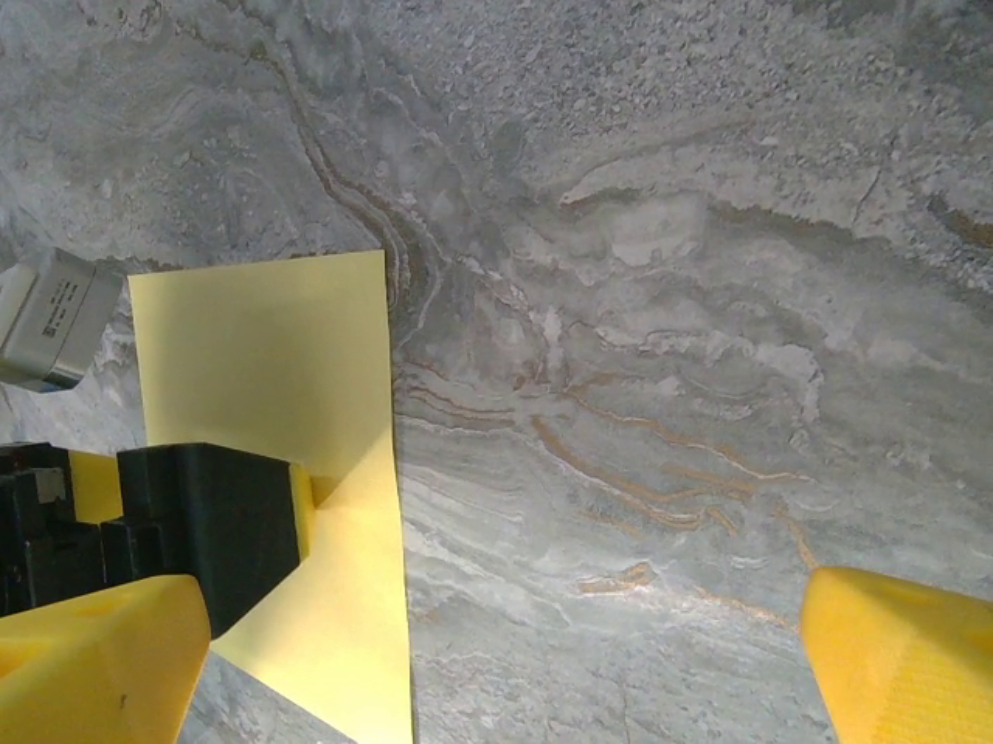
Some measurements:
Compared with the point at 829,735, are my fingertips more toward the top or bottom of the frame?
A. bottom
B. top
B. top
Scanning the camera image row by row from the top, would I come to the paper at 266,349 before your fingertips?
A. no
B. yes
B. yes
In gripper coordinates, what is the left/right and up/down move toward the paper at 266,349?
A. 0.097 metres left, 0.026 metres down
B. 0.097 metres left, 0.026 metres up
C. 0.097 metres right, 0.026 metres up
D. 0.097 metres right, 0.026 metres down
A. 0.097 metres left, 0.026 metres down
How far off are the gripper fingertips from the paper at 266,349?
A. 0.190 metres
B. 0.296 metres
A. 0.190 metres
